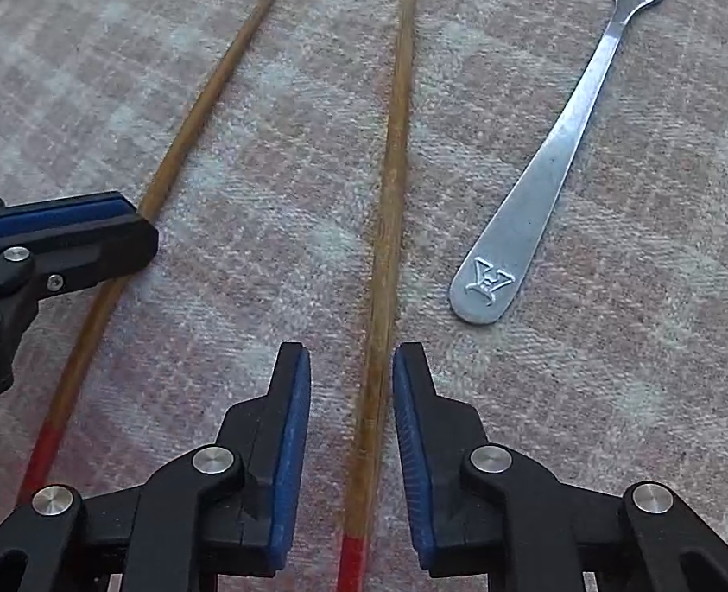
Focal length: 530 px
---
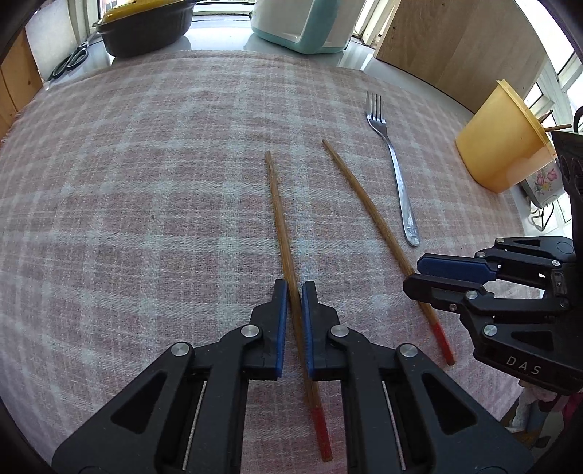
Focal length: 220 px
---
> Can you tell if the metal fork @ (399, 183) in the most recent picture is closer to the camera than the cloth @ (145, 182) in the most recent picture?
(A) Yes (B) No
B
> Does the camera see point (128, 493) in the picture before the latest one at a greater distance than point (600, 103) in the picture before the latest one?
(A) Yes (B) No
B
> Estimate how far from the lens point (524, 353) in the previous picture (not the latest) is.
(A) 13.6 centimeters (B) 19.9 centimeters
A
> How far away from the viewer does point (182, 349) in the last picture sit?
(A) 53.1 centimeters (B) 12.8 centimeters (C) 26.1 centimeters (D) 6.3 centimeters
D
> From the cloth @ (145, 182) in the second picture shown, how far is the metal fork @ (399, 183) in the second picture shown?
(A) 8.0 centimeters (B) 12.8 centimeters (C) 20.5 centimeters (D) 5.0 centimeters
C
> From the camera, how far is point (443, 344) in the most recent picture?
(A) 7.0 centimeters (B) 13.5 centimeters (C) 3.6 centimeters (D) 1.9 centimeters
B
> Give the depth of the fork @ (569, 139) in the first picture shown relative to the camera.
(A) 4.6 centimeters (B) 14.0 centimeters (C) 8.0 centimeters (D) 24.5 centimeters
B
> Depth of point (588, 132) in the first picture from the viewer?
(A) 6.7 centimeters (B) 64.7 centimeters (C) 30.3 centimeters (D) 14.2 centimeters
D
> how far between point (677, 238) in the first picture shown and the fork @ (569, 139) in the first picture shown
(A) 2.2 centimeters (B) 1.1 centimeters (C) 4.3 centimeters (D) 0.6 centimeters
C
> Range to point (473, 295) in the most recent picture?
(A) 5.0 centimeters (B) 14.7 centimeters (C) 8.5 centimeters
C
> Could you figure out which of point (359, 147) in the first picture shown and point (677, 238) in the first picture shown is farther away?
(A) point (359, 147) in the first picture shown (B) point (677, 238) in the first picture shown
A
